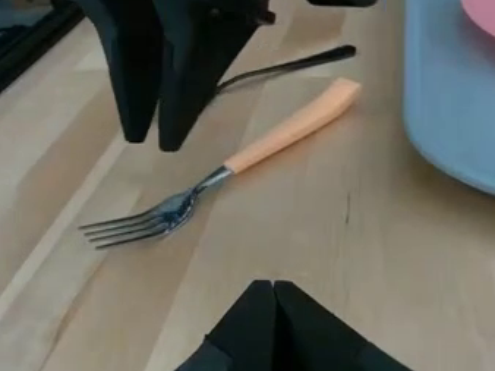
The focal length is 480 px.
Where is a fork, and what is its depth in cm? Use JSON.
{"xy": [132, 229], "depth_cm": 26.8}
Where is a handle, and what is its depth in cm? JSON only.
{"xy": [321, 112], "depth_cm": 30.5}
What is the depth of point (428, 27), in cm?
38.5
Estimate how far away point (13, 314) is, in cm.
23.6
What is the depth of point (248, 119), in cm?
33.3
